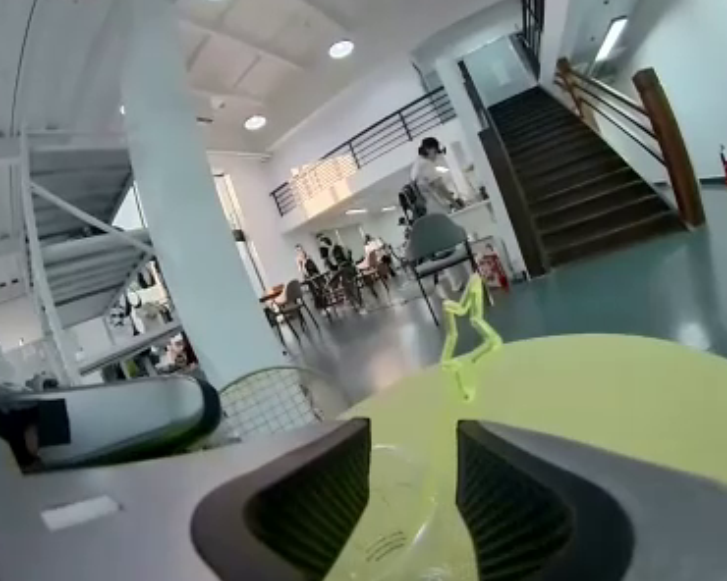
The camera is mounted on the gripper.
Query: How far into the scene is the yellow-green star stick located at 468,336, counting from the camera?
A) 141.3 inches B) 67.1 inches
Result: B
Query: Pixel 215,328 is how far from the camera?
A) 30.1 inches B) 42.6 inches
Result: B
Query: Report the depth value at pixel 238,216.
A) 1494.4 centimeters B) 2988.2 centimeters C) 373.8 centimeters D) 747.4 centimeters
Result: D
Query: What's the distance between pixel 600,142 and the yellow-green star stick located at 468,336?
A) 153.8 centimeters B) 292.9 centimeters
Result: B
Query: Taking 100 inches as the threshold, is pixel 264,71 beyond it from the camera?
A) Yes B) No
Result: A
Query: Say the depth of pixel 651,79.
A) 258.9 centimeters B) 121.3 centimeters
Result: B
